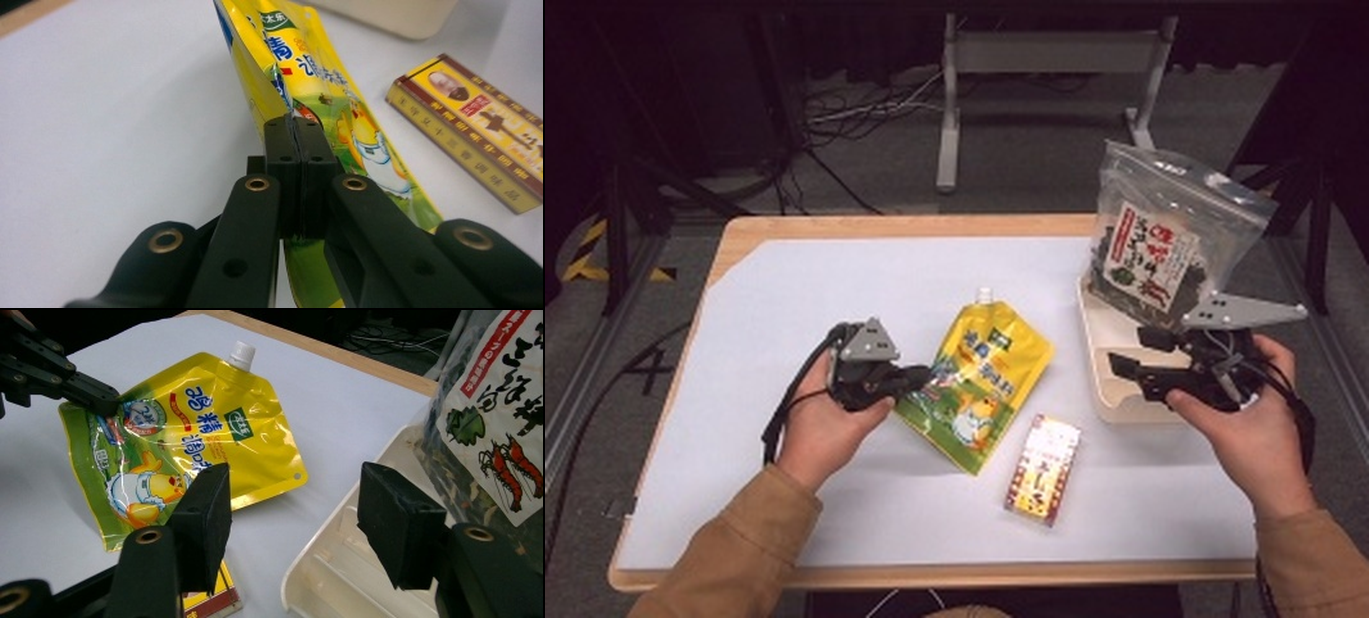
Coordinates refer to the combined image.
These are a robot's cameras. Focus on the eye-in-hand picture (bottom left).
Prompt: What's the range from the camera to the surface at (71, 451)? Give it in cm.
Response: The depth is 25.6 cm.

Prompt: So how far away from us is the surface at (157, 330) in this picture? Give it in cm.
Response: Depth: 53.9 cm.

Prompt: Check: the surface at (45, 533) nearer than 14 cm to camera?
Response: No.

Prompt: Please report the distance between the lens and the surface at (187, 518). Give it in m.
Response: I'd estimate 0.069 m.

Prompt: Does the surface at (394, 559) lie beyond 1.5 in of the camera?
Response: Yes.

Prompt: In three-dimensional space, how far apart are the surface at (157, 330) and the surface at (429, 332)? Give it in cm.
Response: It comes to 192.8 cm.

